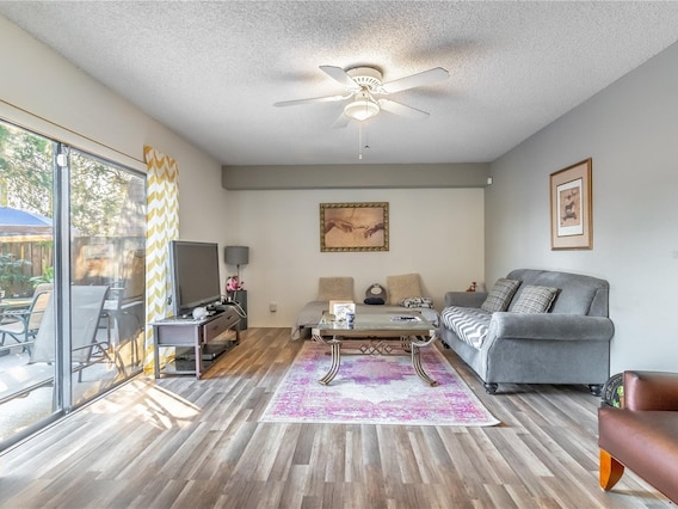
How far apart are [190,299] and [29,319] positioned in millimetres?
1437

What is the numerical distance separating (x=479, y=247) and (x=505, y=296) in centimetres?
193

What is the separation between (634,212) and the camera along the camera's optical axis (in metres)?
2.78

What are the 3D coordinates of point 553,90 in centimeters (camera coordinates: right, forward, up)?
(180, 306, 138)

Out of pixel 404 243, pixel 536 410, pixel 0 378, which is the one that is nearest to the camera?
pixel 0 378

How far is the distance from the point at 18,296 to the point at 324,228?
406 centimetres

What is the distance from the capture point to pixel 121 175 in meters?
3.25

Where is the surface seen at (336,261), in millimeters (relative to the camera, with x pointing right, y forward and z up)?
(-54, 5863, -108)

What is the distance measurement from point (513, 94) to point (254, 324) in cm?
471

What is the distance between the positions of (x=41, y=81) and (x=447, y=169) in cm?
488

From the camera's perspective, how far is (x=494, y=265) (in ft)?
17.7

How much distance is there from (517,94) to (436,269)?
3140 mm

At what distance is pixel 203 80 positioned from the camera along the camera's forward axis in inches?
110

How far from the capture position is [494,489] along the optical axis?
1.83m

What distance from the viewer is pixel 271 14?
2.02 metres

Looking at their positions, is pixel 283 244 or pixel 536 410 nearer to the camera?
pixel 536 410

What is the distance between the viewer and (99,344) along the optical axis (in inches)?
117

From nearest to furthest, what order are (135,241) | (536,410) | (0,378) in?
(0,378) < (536,410) < (135,241)

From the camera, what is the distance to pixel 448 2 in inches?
76.7

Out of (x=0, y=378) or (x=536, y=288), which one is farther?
(x=536, y=288)

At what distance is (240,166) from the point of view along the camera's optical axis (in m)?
5.61

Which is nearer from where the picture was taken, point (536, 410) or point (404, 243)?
point (536, 410)

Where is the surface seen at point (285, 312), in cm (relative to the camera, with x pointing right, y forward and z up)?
(-87, 588, -95)
